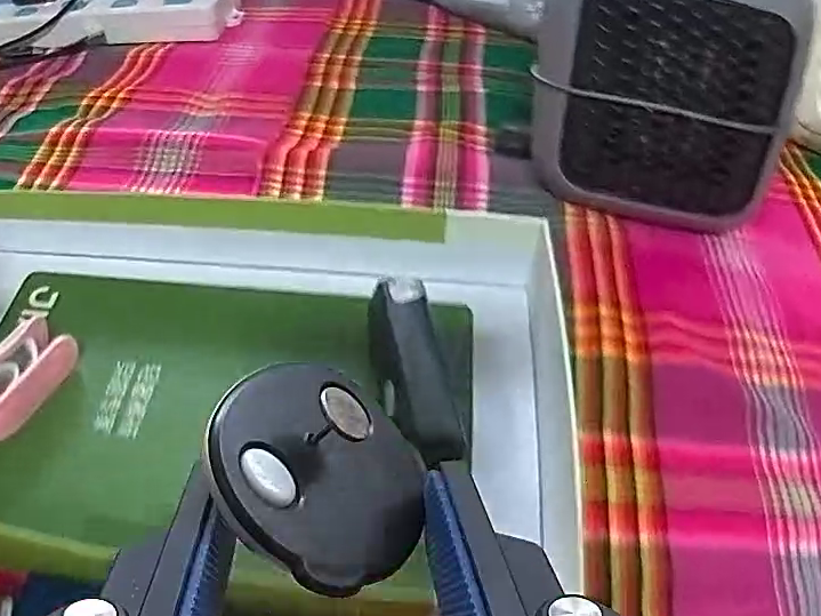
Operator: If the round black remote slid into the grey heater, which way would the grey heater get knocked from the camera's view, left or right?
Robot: right
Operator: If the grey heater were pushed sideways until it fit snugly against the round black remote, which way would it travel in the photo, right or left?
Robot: left
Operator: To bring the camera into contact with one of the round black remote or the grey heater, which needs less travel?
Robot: the round black remote
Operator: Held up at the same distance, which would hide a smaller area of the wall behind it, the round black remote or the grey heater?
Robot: the round black remote
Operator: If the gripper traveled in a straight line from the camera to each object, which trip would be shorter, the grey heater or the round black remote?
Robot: the round black remote
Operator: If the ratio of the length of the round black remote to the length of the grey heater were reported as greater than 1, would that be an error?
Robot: yes
